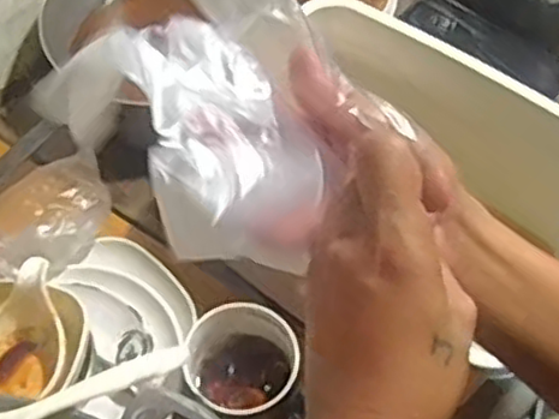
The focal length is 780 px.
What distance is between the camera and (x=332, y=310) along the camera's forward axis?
28.2cm

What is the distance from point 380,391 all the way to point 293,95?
0.133 metres

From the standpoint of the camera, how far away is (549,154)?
26.82 inches

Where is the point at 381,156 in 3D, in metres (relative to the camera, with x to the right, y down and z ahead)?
(0.036, -0.018, 0.274)

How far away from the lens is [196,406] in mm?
471

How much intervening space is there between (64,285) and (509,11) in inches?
22.93

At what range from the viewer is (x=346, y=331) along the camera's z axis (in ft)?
0.910

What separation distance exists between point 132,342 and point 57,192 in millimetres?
138

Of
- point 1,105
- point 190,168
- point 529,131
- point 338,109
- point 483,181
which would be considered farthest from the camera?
point 1,105

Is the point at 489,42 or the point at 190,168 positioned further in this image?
the point at 489,42

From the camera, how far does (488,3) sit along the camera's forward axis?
91.2 cm

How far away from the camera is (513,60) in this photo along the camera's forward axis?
0.906 m

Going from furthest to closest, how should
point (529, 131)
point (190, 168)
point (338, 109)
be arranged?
1. point (529, 131)
2. point (338, 109)
3. point (190, 168)

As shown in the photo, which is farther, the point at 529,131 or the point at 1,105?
the point at 1,105

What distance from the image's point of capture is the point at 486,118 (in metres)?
0.701

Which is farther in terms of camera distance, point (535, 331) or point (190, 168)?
point (535, 331)

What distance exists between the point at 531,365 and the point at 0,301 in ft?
1.281

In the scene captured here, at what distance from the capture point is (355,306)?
276 mm

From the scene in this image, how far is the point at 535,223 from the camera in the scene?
2.480 ft

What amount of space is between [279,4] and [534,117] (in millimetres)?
411

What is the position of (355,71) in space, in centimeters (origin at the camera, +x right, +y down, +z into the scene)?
(7.2, -13.2, 75.7)

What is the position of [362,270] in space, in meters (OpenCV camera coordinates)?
(0.029, 0.022, 0.275)

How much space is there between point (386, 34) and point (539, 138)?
0.527 feet
